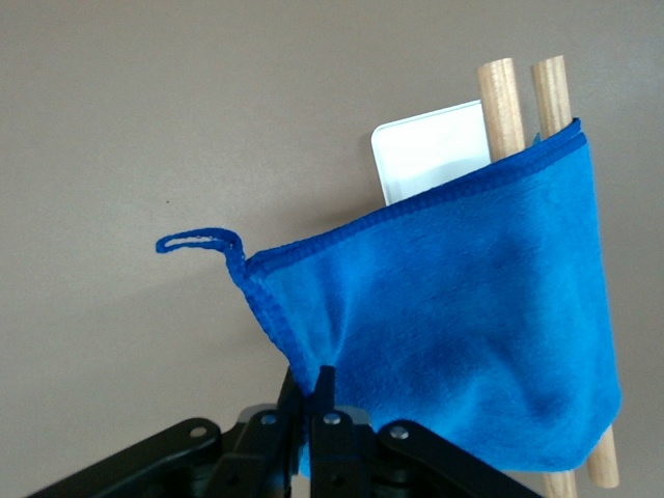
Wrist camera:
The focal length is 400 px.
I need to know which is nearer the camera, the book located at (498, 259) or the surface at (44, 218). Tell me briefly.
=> I can't find the book in this picture.
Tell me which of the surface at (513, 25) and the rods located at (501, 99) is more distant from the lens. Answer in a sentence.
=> As for the surface at (513, 25) and the rods located at (501, 99), the farther away is the surface at (513, 25).
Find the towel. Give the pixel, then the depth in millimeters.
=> (467, 323), 169 mm
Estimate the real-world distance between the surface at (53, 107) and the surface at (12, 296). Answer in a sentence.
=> Going straight from the surface at (53, 107) to the surface at (12, 296) covers 144 mm.
